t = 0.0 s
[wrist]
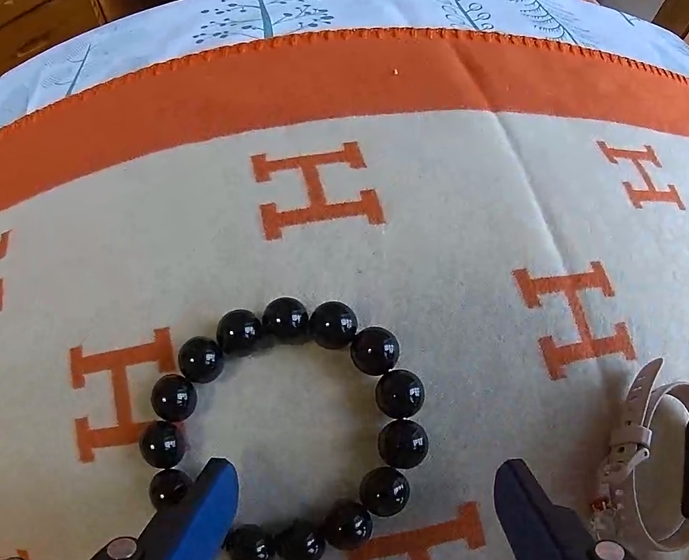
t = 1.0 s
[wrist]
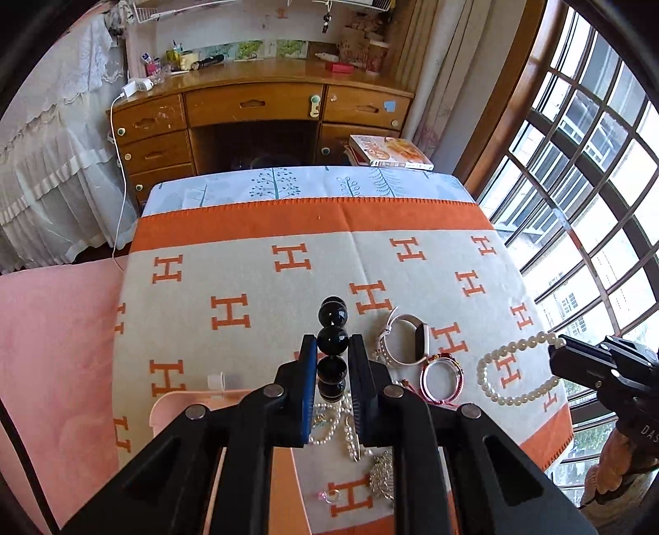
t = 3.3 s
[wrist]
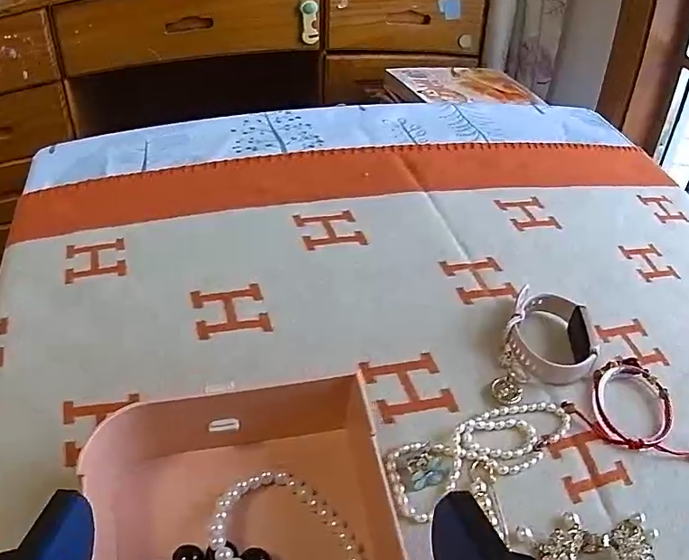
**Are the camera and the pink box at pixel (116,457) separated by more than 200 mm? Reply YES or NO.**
YES

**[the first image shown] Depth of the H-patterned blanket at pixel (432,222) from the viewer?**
Roughly 159 mm

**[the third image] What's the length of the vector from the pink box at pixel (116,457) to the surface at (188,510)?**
Roughly 44 mm

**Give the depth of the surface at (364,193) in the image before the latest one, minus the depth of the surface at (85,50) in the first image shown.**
205 mm

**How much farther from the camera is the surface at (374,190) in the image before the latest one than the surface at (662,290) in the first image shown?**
284 mm

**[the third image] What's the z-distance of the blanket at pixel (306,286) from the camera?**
Roughly 368 mm

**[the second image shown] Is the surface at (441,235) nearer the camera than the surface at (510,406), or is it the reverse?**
The surface at (510,406)

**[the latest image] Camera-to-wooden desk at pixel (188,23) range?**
Roughly 920 mm

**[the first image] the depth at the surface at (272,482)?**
Roughly 119 mm

